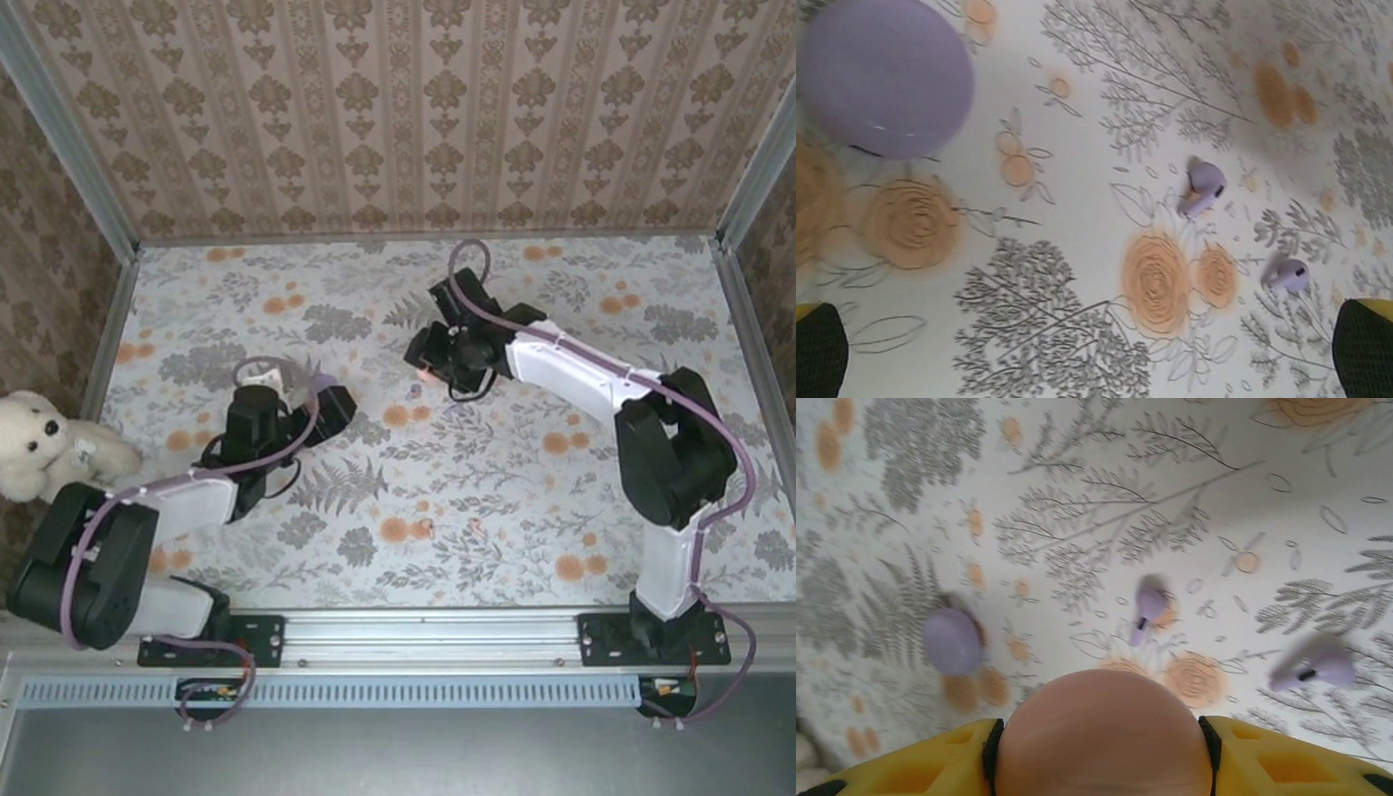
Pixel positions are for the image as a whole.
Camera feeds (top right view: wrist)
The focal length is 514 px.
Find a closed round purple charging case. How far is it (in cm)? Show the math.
Position in the image: (886, 71)
Opposite edges: (802, 37), (969, 109)
Size in the image = √((969 − 802)² + (109 − 37)²) = 182 px
Physical size ≈ 4.7 cm
Depth = focal length × physical size / size in the image = 514 × 4.7 / 182 = 13.3 cm
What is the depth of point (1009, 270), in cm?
16.7
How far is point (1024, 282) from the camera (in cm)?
17.0
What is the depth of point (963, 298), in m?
0.15
